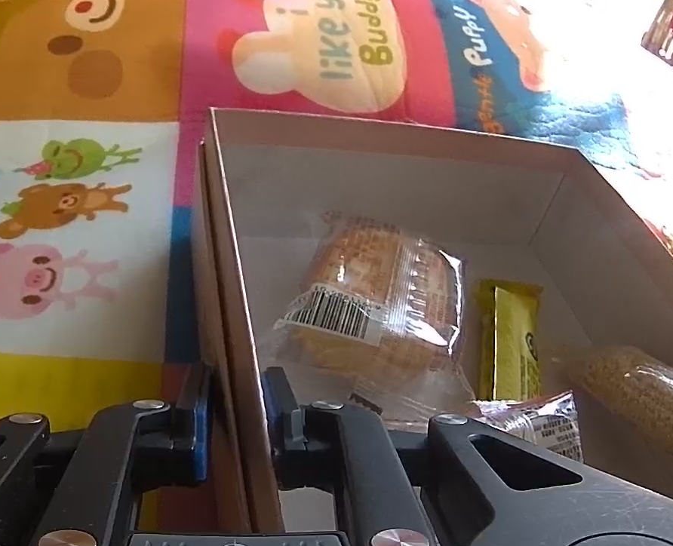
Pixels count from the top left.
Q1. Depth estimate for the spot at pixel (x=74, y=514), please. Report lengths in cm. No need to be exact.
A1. That's 6 centimetres.

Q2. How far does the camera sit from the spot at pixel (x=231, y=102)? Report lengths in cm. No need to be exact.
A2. That's 36 centimetres.

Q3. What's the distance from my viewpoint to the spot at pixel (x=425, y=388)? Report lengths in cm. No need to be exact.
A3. The depth is 20 centimetres.

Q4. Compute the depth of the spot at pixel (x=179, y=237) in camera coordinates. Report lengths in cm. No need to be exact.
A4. 26 centimetres, roughly.

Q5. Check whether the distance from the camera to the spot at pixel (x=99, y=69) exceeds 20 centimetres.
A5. Yep.

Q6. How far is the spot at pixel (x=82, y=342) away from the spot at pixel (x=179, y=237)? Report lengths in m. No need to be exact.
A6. Close to 0.07 metres.

